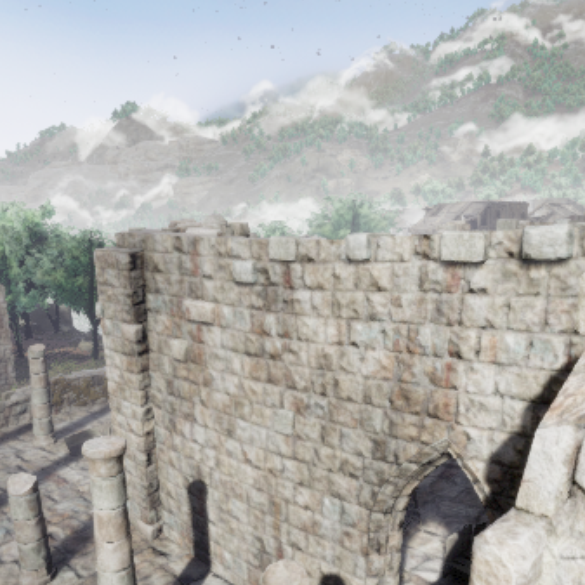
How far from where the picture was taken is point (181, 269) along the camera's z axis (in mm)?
10599

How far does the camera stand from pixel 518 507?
2506 mm

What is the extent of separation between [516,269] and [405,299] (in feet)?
4.86

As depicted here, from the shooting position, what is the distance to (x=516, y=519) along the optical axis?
8.05 feet

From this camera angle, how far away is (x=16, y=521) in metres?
10.1

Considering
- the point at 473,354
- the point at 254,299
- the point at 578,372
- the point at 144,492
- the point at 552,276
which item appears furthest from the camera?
the point at 144,492

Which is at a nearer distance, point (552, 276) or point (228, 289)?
point (552, 276)

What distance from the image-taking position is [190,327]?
1062cm

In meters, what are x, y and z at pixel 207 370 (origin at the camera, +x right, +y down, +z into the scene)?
(-1.64, 1.54, 10.41)

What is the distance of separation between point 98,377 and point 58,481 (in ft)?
24.0

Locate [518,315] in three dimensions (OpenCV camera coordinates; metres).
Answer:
(2.62, 0.31, 6.63)

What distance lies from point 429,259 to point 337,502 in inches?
163

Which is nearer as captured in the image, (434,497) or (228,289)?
(228,289)

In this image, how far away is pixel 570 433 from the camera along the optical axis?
99.7 inches

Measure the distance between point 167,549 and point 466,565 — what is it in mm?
6346

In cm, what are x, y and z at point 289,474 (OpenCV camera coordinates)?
(-7, 319, 929)

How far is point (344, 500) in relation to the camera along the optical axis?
855 centimetres

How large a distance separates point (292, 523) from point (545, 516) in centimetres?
765

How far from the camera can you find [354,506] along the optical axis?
8.42 meters

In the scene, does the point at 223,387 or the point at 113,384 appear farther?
the point at 113,384

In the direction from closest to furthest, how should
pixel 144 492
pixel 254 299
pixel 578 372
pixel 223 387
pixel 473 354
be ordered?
pixel 578 372, pixel 473 354, pixel 254 299, pixel 223 387, pixel 144 492

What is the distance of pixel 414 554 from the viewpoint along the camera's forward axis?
458 inches

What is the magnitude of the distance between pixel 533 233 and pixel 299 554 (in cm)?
651
